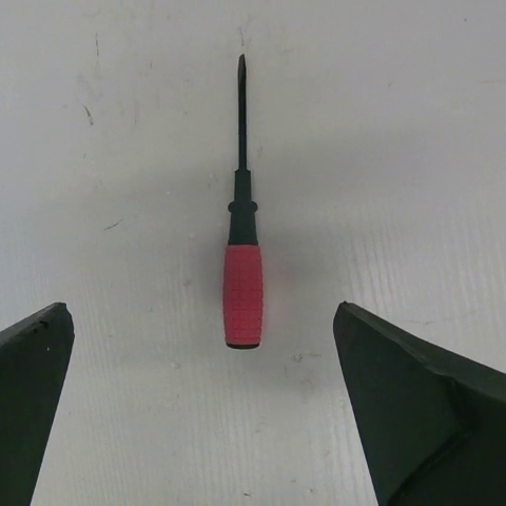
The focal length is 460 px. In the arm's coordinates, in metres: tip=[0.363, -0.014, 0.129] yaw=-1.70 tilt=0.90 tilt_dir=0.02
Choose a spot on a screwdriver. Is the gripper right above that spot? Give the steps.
Screwdriver: pixel (241, 285)
Where the gripper would land: (237, 291)
Offset right in the picture ≈ 0.002 m
Offset up in the picture ≈ 0.003 m
Picture right, in the arm's axes = (cos(yaw), sin(yaw)) = (cos(-1.70), sin(-1.70)) = (-0.129, -0.992)
Picture up, in the arm's axes = (-sin(yaw), cos(yaw)) = (0.992, -0.129)
Move = offset right × picture right + offset up × picture up = 0.002 × (-0.129, -0.992) + 0.003 × (0.992, -0.129) = (0.003, -0.002) m
Goal = tip + move = (0.363, -0.014) + (0.003, -0.002) = (0.366, -0.016) m
Length of the move = √(0.003² + (-0.002)²) = 0.004 m
Lined up (within 0.02 m)? 0.004 < 0.02, so yes
